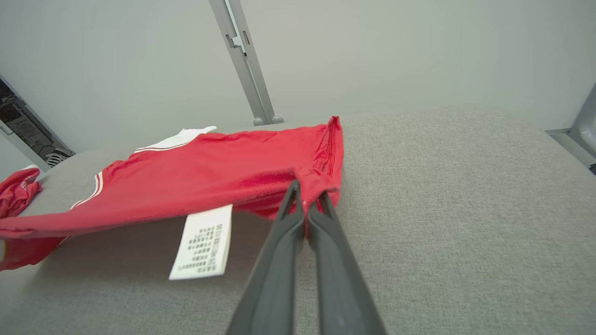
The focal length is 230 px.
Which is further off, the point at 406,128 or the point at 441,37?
I think the point at 441,37.
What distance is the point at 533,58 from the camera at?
Looks like 56 cm.
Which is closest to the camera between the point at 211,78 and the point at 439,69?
The point at 439,69 is the nearer one.
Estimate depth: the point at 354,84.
Roughly 68 cm from the viewpoint.
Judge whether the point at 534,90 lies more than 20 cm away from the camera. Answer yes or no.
Yes.
